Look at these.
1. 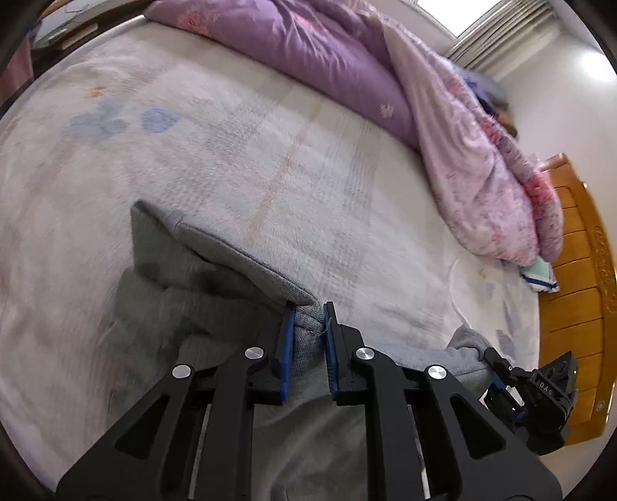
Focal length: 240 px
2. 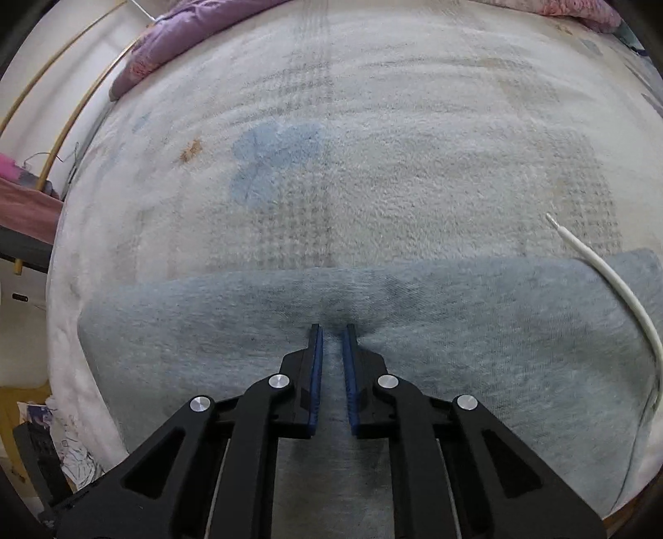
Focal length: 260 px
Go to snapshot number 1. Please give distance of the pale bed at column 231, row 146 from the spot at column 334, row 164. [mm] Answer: Roughly 161 millimeters.
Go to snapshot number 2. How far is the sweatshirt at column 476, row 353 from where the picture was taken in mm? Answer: Roughly 105 millimeters from the viewpoint.
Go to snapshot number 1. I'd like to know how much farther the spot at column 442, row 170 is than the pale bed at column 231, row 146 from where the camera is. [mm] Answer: It's 184 millimeters farther away.
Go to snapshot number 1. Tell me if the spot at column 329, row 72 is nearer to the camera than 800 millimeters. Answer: yes
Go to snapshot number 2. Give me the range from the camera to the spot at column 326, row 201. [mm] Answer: The camera is 151 millimeters from the spot at column 326, row 201.
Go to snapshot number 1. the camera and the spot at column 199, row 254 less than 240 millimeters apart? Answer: yes
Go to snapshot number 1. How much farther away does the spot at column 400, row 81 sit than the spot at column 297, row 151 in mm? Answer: 107 millimeters, approximately.
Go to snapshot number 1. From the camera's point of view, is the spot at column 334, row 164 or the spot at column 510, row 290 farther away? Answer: It would be the spot at column 510, row 290.
